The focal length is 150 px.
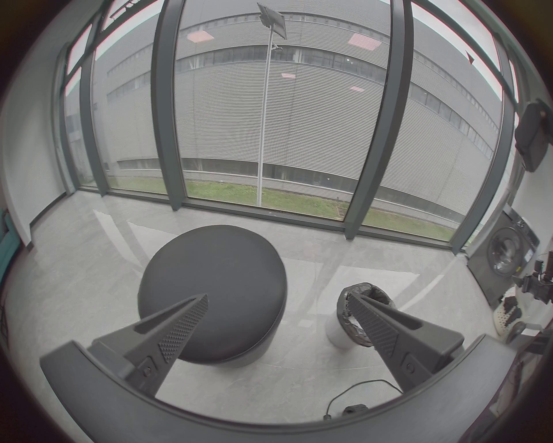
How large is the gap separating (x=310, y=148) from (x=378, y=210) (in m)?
0.732

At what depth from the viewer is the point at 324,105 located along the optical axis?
27.87 inches

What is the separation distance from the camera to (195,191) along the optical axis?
119.3 centimetres

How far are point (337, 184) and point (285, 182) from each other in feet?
1.218

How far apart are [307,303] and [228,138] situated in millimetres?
1100

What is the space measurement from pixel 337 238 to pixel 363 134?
749 millimetres

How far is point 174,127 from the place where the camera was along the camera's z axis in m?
0.864

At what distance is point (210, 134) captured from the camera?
2.937ft

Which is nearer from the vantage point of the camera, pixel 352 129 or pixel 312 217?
pixel 352 129

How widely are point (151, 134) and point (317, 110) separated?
4.243 feet

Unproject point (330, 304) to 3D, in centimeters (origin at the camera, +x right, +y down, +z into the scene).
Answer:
(27.2, 41.3, 67.7)

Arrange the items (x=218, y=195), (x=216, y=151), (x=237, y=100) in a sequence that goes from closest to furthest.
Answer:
(x=237, y=100) → (x=216, y=151) → (x=218, y=195)

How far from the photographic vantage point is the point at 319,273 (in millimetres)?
826

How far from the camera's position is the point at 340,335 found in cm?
46.4

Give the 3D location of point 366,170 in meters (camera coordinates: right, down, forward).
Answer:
(0.597, -0.347, 0.872)

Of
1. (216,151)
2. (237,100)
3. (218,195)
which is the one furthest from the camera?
(218,195)

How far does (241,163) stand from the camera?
100.5cm

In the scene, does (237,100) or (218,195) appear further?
(218,195)

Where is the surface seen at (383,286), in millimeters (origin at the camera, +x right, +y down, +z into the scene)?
(663, 395, 763)

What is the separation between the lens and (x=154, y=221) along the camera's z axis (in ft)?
3.345

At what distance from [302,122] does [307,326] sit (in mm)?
1084

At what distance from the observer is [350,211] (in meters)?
1.072
